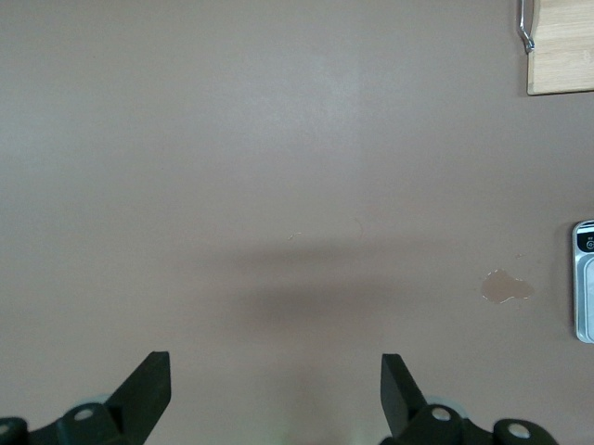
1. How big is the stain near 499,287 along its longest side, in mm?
68 millimetres
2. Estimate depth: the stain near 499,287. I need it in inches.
23.4 inches
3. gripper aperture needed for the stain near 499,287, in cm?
4.8 centimetres
